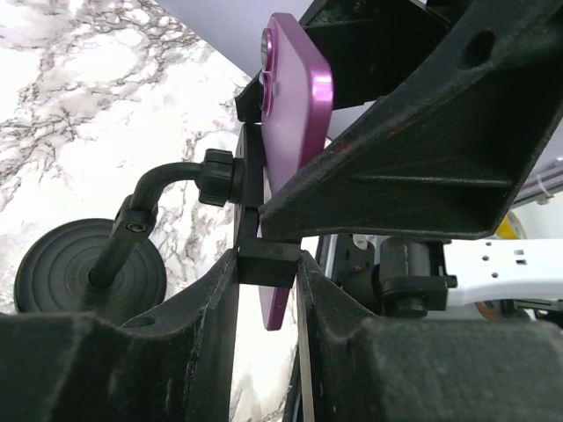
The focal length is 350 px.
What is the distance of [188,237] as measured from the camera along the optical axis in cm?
36.1

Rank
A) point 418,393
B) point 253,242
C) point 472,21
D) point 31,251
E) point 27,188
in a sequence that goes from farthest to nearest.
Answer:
point 27,188
point 31,251
point 253,242
point 472,21
point 418,393

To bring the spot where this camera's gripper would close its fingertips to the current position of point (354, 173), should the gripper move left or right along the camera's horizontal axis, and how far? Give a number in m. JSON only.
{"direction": "right", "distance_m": 0.028}

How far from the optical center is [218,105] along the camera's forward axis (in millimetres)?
458

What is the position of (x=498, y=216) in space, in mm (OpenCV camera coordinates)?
(70, 0, 112)

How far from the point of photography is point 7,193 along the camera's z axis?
27.8 centimetres

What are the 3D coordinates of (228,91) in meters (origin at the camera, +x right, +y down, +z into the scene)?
(-0.077, -0.172, 0.478)

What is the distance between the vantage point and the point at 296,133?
0.110m

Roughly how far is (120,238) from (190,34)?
1.317 feet

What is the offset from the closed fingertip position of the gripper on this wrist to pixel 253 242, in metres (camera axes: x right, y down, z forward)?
(-0.005, -0.008, -0.013)

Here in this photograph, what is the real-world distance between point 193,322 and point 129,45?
1.423 ft

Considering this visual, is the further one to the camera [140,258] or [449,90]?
[140,258]

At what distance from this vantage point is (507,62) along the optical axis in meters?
0.076

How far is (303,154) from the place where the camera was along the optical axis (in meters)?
0.107

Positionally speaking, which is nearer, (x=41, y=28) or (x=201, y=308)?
(x=201, y=308)

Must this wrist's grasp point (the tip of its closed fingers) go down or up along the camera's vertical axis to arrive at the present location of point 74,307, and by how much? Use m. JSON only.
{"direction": "down", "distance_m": 0.052}

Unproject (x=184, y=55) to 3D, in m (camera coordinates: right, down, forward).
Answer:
(-0.132, -0.211, 0.454)

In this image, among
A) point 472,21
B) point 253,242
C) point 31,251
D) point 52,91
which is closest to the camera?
point 472,21

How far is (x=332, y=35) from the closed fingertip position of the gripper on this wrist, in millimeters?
103

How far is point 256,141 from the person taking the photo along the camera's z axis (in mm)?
170

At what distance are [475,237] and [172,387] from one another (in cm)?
10.5

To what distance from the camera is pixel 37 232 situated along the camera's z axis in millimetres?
281

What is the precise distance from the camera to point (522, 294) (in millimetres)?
333

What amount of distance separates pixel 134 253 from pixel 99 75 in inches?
8.17

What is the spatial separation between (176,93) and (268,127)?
31.7 cm

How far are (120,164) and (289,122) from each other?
0.931ft
